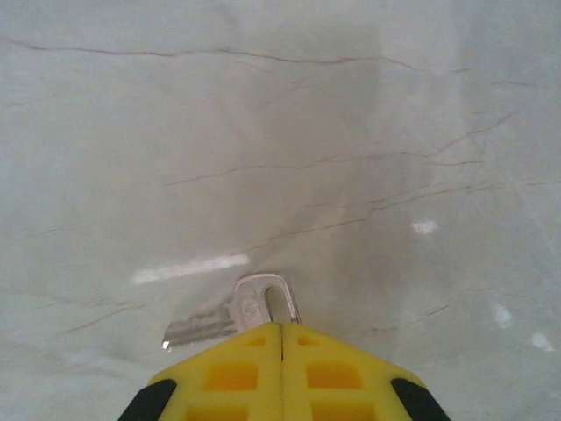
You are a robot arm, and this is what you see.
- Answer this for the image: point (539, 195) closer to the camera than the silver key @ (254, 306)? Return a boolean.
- True
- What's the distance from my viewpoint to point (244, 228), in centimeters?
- About 10.4 centimeters
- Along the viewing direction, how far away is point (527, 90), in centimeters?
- About 8.2 centimeters
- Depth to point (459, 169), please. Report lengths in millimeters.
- About 90 millimeters
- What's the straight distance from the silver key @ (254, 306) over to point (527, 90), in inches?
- About 3.7 inches
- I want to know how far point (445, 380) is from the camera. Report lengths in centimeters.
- About 11.6 centimeters
